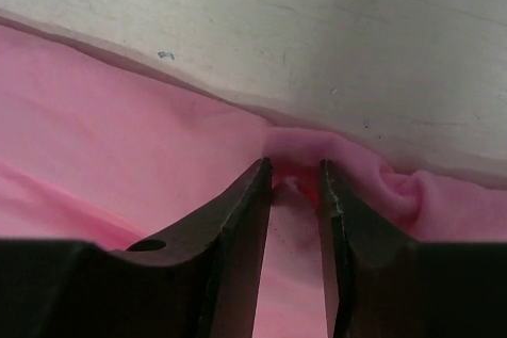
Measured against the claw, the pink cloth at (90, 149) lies left.
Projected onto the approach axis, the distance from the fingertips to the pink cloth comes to 0.022m.
